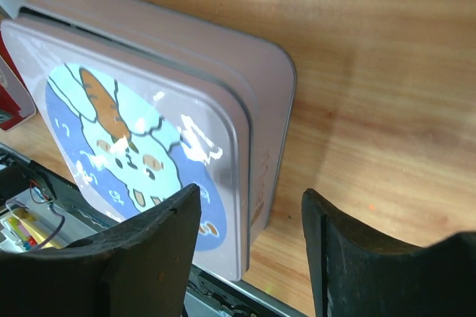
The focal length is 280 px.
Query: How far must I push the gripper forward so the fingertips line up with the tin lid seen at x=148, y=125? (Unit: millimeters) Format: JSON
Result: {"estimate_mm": 30}
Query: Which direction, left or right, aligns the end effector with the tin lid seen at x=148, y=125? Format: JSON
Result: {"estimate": "left"}
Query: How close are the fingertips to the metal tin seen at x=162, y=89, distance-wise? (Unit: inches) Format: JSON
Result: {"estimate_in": 2.6}
